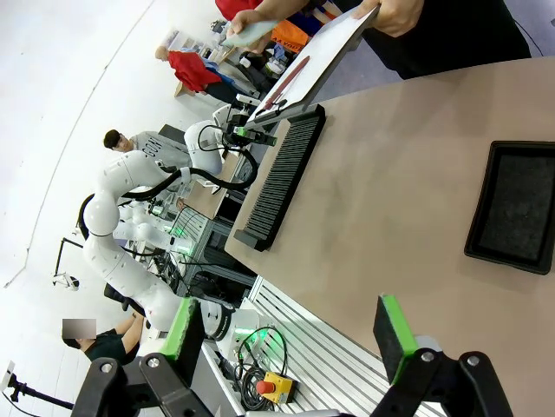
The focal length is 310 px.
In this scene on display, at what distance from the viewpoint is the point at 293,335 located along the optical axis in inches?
35.11

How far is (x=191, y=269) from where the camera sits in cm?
200.9

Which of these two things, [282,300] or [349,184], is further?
[282,300]

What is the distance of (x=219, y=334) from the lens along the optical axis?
0.967 meters

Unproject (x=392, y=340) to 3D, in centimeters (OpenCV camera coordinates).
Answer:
(4.5, 5.0, 11.1)

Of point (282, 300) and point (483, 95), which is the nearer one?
point (483, 95)

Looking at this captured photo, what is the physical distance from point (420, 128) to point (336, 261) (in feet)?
1.106

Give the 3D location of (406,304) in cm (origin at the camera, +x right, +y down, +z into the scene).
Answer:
(21.0, 14.7, 47.1)

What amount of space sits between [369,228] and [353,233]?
44 mm

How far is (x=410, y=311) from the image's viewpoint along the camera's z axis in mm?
458

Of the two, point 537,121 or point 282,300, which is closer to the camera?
point 537,121

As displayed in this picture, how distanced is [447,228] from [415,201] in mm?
96

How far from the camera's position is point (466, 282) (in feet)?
1.302

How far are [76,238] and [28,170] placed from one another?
4.696ft

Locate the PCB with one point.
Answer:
(246, 33)

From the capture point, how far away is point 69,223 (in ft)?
14.477

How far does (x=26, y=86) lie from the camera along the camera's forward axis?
3.511m

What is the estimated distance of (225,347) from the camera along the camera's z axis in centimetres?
98.8
